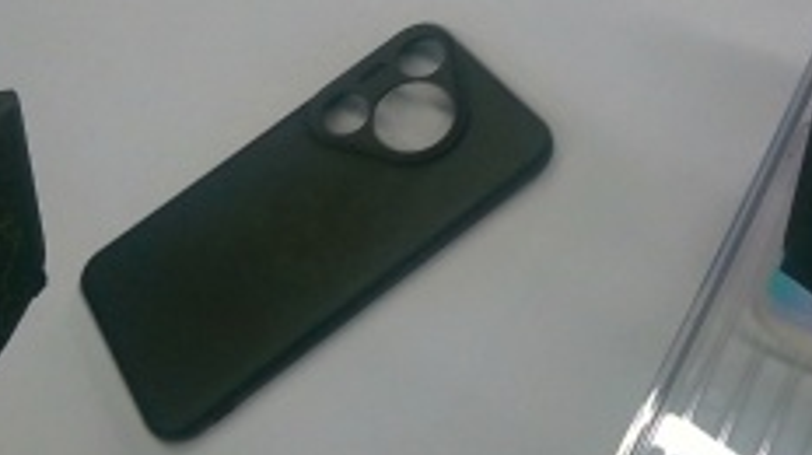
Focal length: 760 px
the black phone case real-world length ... 161mm
